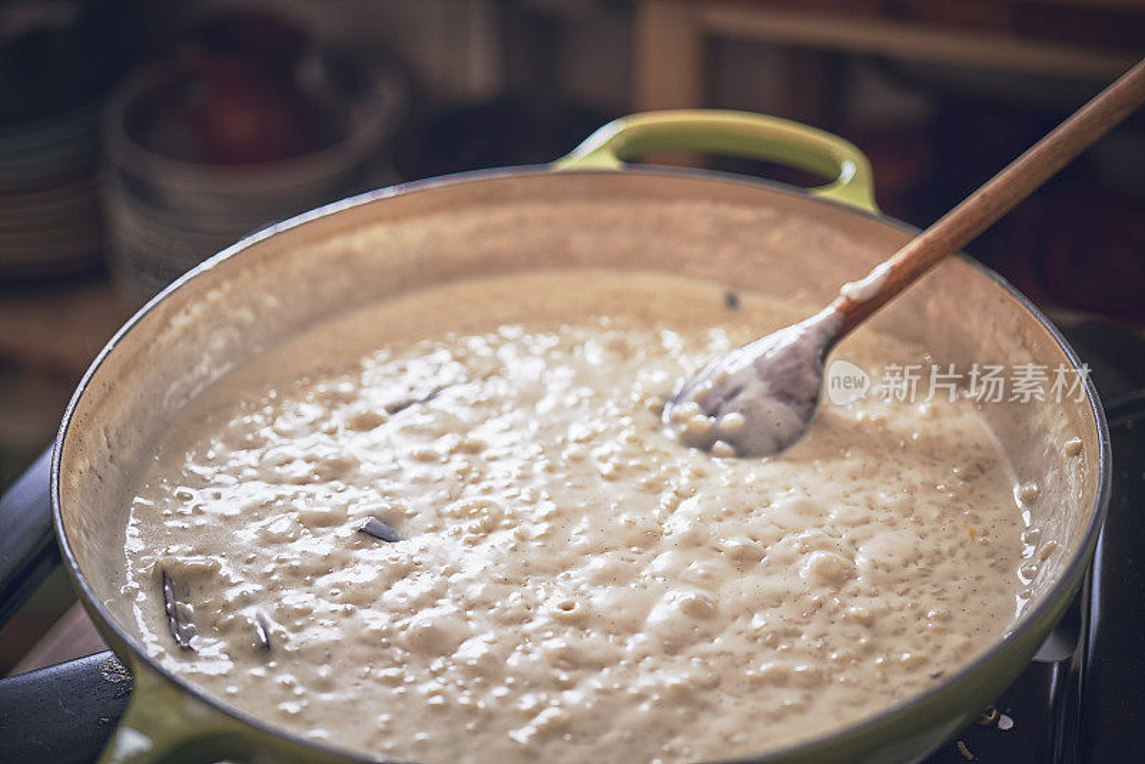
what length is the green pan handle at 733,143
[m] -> 0.103 meters.
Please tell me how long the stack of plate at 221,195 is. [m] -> 0.150 meters.
